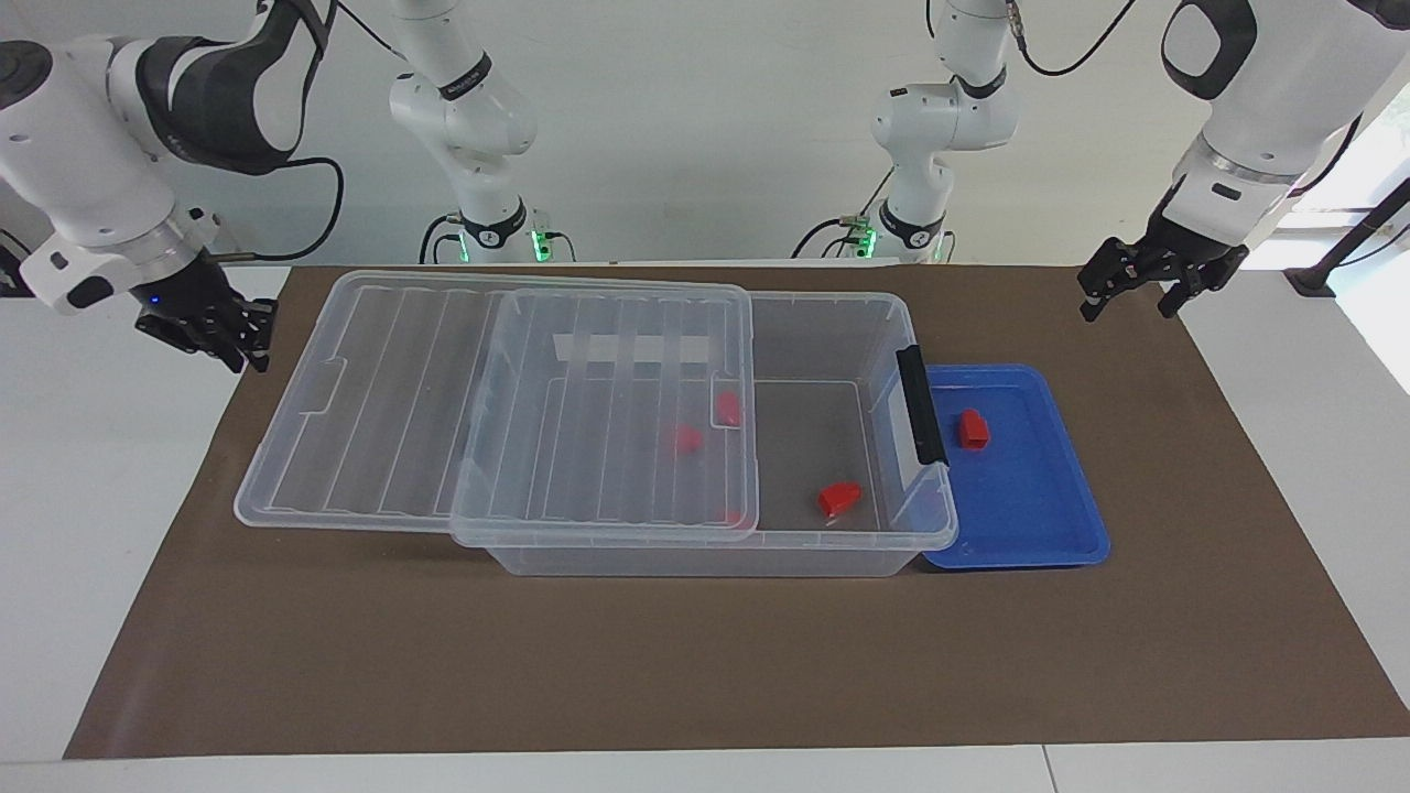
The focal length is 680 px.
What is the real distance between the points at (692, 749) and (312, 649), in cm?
48.7
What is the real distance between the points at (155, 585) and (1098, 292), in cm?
118.9
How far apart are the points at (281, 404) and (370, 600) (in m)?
0.27
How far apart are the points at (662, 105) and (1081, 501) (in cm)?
127.7
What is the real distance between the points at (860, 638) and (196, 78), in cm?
88.6
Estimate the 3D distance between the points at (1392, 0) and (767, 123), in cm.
135.1
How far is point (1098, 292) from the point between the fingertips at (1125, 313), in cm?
8.2
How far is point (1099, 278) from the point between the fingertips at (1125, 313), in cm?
10.1
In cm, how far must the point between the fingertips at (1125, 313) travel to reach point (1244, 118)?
24.6
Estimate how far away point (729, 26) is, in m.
1.51
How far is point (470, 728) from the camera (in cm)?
79.3
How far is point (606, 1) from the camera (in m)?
1.45
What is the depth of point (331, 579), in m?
0.90
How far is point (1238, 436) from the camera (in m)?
1.06
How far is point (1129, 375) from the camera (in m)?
1.12
